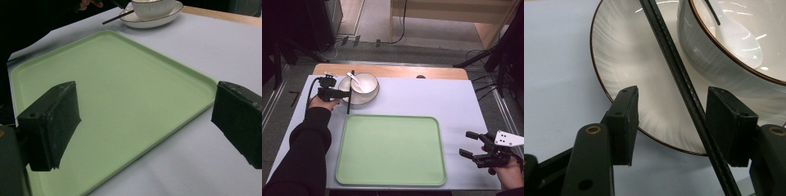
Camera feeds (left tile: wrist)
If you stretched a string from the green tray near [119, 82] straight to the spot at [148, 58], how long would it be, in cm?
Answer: That's roughly 8cm.
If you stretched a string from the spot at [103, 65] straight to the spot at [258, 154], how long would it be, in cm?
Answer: That's roughly 33cm.
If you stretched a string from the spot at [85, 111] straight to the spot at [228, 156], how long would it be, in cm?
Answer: That's roughly 20cm.
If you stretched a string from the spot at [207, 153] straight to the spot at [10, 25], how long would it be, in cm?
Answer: That's roughly 49cm.
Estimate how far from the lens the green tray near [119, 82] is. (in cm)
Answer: I'd estimate 31cm.
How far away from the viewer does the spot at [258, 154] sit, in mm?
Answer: The depth is 75mm.
